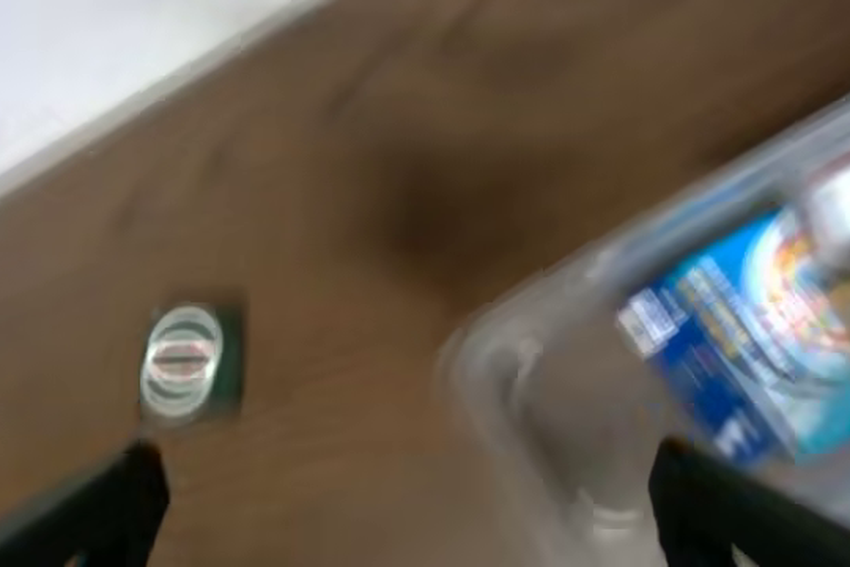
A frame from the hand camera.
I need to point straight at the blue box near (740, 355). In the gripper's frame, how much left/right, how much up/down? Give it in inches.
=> right 6.6 in, then down 2.6 in
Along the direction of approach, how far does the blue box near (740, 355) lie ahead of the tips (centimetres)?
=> about 13.4 cm
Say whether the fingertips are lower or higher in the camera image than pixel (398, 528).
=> higher
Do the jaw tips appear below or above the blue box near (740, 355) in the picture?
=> below
